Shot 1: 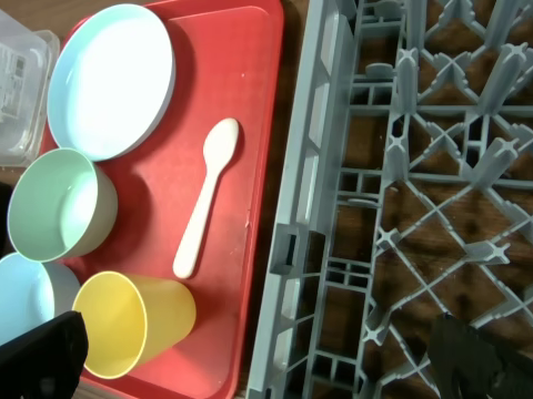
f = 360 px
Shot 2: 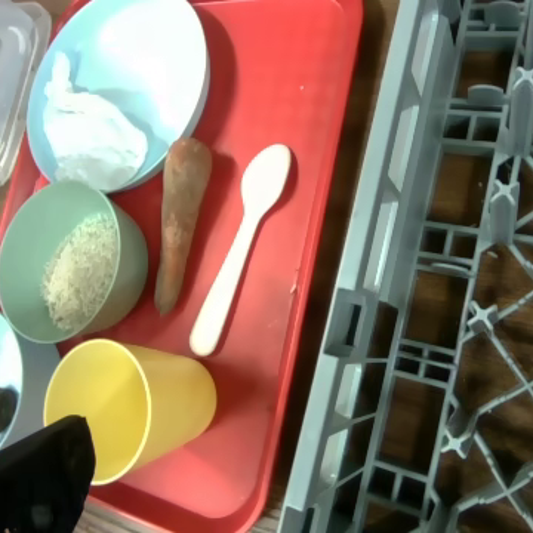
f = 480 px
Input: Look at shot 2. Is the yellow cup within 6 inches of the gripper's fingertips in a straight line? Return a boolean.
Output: False
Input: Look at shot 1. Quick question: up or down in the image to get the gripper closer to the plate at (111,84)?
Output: Up.
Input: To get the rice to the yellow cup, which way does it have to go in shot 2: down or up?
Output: Down.
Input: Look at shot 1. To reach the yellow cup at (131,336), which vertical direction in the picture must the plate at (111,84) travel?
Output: Down.
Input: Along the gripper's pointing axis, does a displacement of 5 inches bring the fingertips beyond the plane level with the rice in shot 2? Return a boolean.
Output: False
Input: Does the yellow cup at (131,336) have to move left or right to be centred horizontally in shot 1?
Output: Right.
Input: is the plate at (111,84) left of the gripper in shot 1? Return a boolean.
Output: True
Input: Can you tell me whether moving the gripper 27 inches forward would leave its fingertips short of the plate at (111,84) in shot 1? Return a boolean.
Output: False
